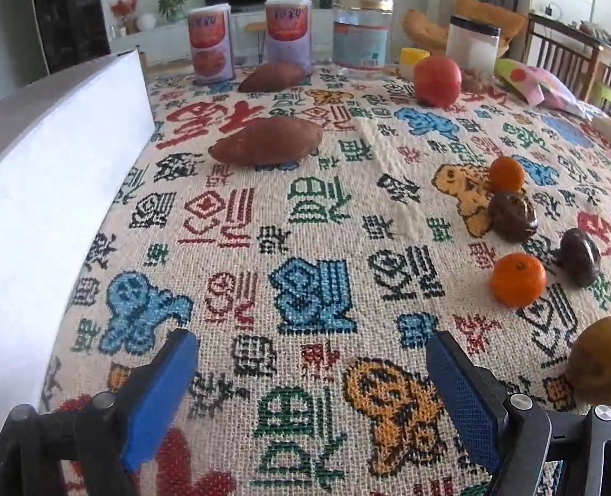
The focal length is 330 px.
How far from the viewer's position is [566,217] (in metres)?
0.22

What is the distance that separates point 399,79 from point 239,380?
18.32 inches

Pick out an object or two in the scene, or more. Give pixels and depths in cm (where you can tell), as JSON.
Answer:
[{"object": "clear jar", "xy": [362, 36]}, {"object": "yellow-green pear", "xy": [605, 359]}, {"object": "white container", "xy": [472, 41], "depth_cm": 37.1}, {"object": "white box", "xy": [13, 213]}, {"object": "red apple", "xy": [438, 81], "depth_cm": 32.4}, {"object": "patterned tablecloth", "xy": [314, 223], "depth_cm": 21.3}]

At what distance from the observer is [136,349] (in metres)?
0.15

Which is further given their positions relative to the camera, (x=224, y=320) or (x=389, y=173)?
(x=389, y=173)

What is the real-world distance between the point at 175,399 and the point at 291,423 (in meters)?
0.06

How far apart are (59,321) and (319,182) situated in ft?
0.68

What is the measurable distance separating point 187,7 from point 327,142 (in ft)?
9.24

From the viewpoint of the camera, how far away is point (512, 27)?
1.48 m

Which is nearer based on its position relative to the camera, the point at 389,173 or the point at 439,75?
the point at 389,173

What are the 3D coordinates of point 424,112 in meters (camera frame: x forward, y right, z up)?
(0.344, 0.140, 0.160)

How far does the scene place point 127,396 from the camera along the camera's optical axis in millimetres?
71

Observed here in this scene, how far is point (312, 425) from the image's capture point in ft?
0.42

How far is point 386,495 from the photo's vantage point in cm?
10.3

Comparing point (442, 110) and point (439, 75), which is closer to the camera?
point (439, 75)

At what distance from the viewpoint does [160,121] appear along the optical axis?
1.108 ft

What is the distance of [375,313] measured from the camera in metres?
0.17

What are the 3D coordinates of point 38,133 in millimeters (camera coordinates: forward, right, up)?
(136, -158, 68)
